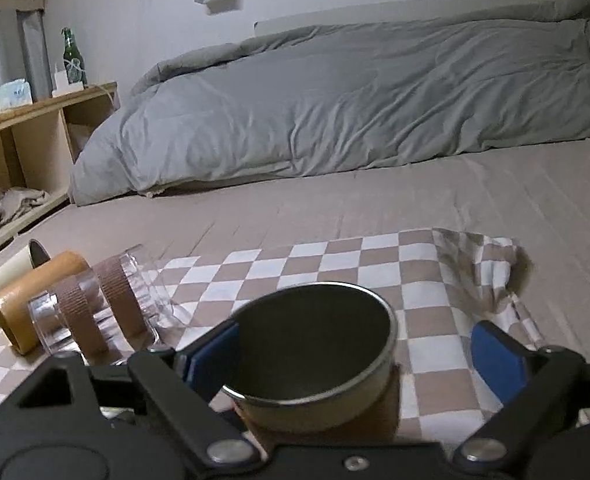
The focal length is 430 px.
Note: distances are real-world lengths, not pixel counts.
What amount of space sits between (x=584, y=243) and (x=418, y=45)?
818mm

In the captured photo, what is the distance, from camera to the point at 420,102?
1.002 meters

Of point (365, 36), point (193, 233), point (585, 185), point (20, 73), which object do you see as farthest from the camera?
point (20, 73)

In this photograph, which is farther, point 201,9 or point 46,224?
point 201,9

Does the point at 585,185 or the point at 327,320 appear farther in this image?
the point at 585,185

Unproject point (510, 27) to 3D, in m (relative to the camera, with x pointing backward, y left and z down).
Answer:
(-1.033, -0.609, -0.625)

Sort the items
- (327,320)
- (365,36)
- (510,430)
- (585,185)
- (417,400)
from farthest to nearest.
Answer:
1. (365,36)
2. (585,185)
3. (417,400)
4. (327,320)
5. (510,430)

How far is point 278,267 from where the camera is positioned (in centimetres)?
46.1

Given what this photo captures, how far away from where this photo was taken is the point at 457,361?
0.279 m

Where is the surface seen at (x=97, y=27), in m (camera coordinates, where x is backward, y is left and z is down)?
(-1.378, 0.783, -0.780)

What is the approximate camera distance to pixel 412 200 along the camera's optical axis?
77.1cm

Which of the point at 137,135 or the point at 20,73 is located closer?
the point at 137,135

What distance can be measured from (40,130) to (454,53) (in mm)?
1288

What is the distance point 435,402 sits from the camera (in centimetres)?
25.2

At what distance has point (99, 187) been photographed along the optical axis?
3.702 ft

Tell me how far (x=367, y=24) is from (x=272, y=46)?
1.010 ft

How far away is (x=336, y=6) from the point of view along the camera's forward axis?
125.3cm

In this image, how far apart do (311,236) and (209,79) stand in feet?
2.287

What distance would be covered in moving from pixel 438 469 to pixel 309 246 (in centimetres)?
44.0

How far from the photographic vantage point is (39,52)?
55.52 inches

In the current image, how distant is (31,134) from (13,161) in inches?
5.31

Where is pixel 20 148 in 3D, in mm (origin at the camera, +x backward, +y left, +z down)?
(-1243, 957, -294)

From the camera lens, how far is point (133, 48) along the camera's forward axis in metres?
1.401
